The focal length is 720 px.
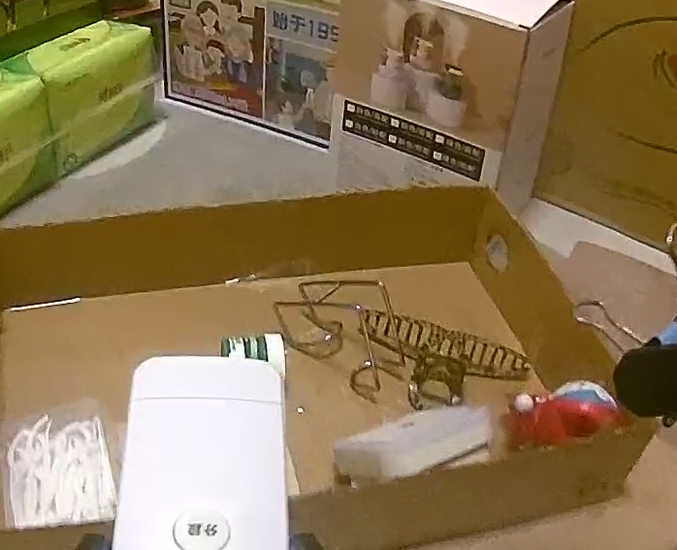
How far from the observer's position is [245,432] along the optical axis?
165mm

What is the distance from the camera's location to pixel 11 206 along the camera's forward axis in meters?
0.521

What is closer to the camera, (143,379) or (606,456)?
(143,379)

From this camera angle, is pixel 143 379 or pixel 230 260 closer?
pixel 143 379

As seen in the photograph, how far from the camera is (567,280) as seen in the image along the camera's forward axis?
530 millimetres

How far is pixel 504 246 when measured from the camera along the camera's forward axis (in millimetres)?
476

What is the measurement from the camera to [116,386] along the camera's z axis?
1.284 ft

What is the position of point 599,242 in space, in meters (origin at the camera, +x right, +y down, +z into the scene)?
(0.220, -0.031, 0.581)

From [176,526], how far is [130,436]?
2.7 centimetres

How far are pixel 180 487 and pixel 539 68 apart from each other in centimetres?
41.9

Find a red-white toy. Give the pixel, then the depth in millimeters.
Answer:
[562,414], 343 millimeters

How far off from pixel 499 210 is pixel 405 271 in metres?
0.080

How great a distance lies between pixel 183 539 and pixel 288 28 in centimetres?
52.8

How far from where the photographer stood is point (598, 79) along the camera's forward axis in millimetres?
542

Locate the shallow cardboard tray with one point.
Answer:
(416, 522)

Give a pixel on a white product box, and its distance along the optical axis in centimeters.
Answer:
[455,70], 46.0 centimeters

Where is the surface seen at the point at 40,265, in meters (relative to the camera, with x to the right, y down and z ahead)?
(-0.182, -0.009, 0.418)

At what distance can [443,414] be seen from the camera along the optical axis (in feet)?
1.093

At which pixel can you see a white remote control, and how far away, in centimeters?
(198, 517), 14.4 centimeters

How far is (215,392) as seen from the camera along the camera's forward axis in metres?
0.172
